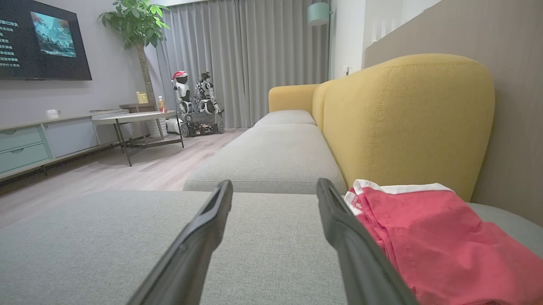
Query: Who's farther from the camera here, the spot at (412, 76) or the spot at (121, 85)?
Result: the spot at (121, 85)
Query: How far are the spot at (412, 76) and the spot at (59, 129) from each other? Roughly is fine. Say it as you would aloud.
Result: nine feet
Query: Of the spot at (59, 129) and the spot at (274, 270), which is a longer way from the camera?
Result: the spot at (59, 129)
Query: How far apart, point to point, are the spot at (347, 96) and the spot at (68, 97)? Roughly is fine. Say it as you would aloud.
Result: ten feet
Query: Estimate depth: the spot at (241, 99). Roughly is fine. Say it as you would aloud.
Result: twelve feet
